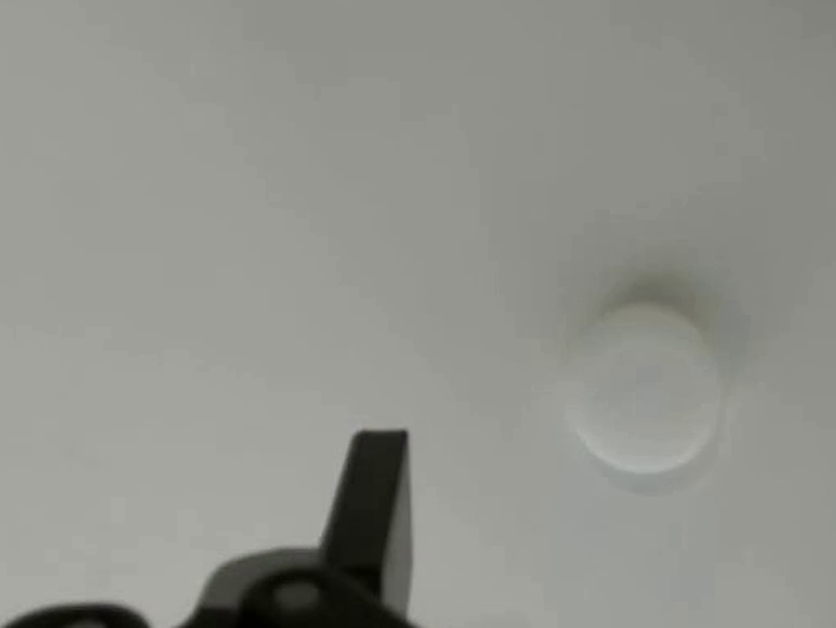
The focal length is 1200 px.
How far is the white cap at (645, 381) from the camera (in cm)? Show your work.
True span ≈ 3.2 cm
Edges: (637, 474), (652, 302)
Span in the image = √((652 − 637)² + (474 − 302)²) = 173 px
Distance from the camera = focal length × true span / span in the image = 1200 × 3.2 / 173 = 22.2 cm
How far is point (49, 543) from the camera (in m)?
0.234
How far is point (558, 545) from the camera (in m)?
0.223
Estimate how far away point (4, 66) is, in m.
0.210
